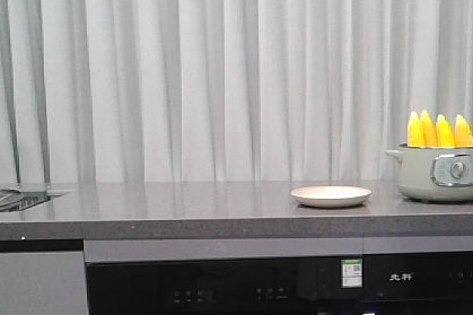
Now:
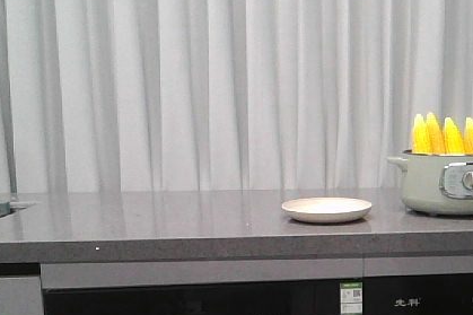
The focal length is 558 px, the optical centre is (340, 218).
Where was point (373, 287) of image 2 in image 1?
[371, 263]
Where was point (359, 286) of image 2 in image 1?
[359, 262]
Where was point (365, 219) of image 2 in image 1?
[364, 204]
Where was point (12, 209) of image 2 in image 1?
[49, 196]
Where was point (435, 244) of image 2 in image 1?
[425, 225]
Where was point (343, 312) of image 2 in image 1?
[345, 284]
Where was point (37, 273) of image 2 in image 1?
[81, 249]
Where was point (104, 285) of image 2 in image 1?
[138, 259]
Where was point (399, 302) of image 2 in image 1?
[393, 276]
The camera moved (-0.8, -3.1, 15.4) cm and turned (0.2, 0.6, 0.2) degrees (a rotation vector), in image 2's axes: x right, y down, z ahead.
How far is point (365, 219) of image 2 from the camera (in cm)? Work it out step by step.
In image 1: (364, 204)
Lens distortion: small
Corrected for the turn = (364, 204) rotated by (-0.2, -0.6, -0.2) degrees = (358, 206)
Disparity in y = 206 - 219 = -13 px
Pixels from centre = 206 - 218 = -12 px
Depth = (focal length * move down - pixels from centre * move ahead) / disparity = (558 * (-3.1) - (-12) * 15.4) / (-13) = (-1729.8 - (-184.8)) / (-13) = -1545 / (-13) = 118.8 cm
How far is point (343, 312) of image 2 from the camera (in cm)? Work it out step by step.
In image 1: (345, 284)
Lens distortion: small
Corrected for the turn = (345, 284) rotated by (-0.2, -0.6, -0.2) degrees = (339, 286)
Disparity in y = 286 - 312 = -26 px
Pixels from centre = 286 - 218 = 68 px
Depth = (focal length * move down - pixels from centre * move ahead) / disparity = (558 * (-3.1) - 68 * 15.4) / (-26) = (-1729.8 - 1047.2) / (-26) = -2777 / (-26) = 106.8 cm
